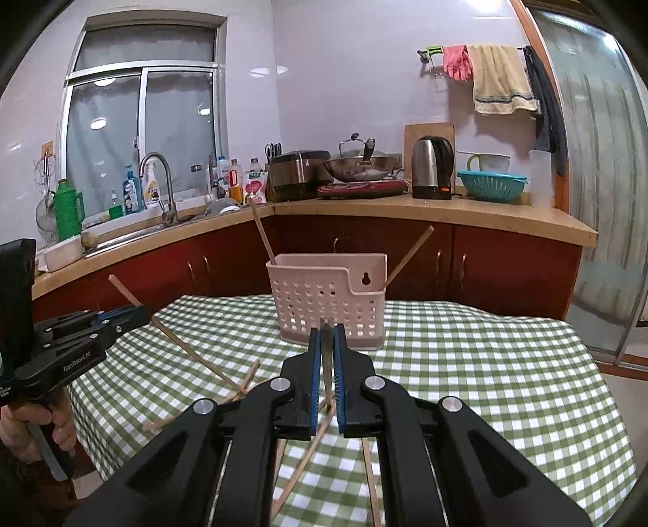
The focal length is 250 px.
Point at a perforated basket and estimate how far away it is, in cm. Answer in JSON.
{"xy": [334, 288], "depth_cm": 35.9}
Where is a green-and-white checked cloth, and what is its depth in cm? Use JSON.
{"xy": [527, 375], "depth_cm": 25.8}
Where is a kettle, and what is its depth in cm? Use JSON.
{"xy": [433, 156], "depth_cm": 71.9}
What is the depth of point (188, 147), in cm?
128.6
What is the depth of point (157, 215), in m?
1.085
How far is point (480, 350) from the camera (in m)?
0.337
